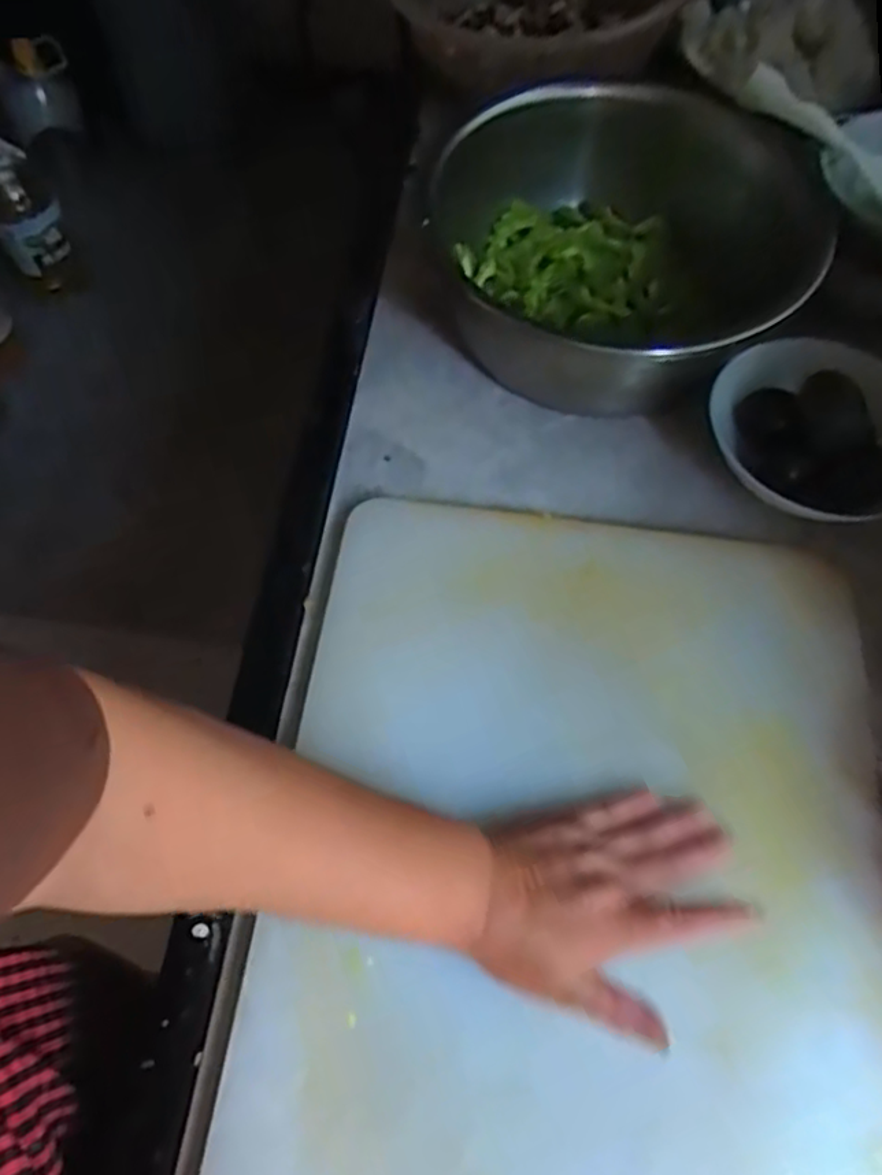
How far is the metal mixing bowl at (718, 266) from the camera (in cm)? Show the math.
Endpoints: (431, 238), (838, 238)
Actual size ≈ 31.5 cm
Size in pixels = 838 − 431 = 407 px
Focal length ≈ 770 px
Depth = focal length × actual size / size in pixels = 770 × 31.5 / 407 = 59.6 cm
